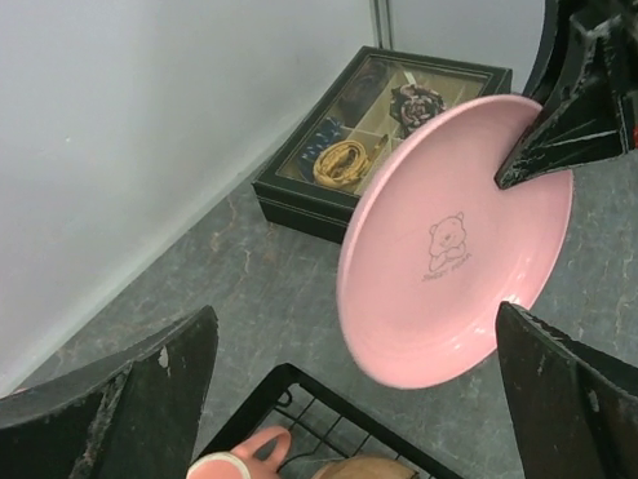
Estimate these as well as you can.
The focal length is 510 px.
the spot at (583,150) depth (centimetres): 31.5
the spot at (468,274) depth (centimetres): 37.2
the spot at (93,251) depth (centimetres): 68.0
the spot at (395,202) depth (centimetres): 30.8
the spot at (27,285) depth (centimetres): 62.7
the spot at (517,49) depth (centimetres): 82.1
